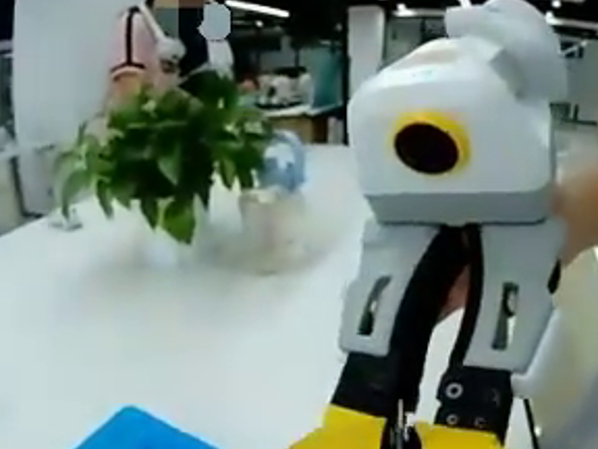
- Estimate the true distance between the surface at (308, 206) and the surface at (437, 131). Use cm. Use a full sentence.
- The surface at (308, 206) and the surface at (437, 131) sit about 91.1 centimetres from each other.
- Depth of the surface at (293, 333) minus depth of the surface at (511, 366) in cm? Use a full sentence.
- The depth offset of the surface at (293, 333) relative to the surface at (511, 366) is 43.4 centimetres.
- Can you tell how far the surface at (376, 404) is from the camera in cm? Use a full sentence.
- Seen from the camera, the surface at (376, 404) lies at a depth of 14.2 centimetres.
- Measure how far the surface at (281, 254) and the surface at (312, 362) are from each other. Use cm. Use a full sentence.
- The surface at (312, 362) lies at a distance from the surface at (281, 254) of about 26.3 centimetres.
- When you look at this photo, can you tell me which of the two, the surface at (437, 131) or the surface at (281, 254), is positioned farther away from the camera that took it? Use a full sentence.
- Of the two, the surface at (437, 131) and the surface at (281, 254), the farther is the surface at (281, 254).
